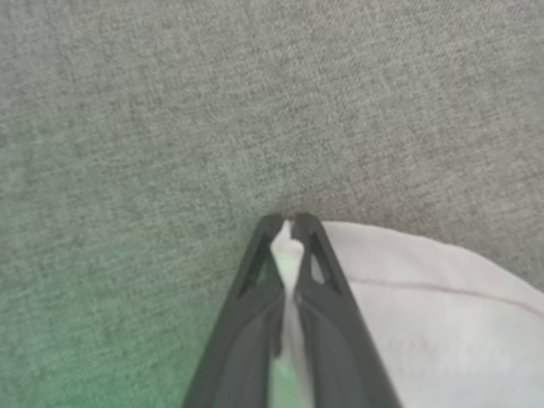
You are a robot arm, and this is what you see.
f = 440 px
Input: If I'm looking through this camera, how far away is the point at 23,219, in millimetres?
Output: 93
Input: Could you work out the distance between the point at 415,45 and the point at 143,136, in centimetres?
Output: 6.6
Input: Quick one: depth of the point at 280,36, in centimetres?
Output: 9.7
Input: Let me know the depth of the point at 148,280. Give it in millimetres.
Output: 95
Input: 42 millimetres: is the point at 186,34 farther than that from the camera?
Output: Yes.
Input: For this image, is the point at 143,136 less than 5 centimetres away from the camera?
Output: No.
